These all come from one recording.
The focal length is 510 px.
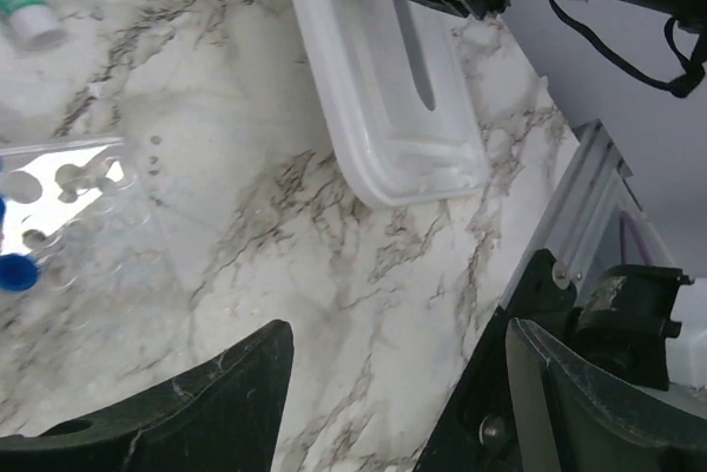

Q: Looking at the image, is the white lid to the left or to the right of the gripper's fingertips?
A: left
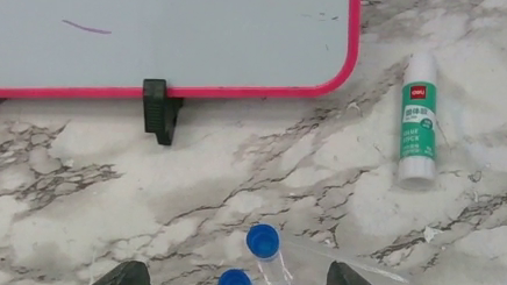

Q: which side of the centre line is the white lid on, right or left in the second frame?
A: right
